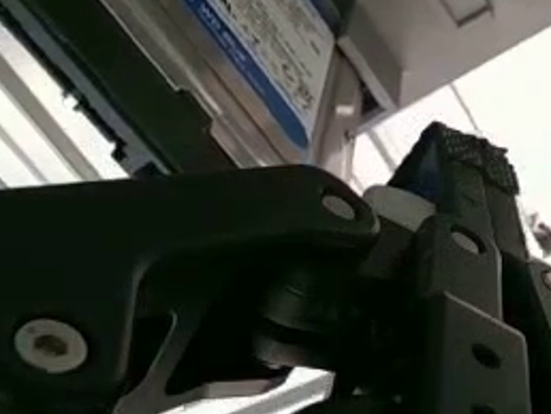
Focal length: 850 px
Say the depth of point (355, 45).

11.3in

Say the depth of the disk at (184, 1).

7.9in

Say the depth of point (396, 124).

13.6in

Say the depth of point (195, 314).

4.0in

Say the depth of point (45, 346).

3.0in

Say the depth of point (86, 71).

7.1in

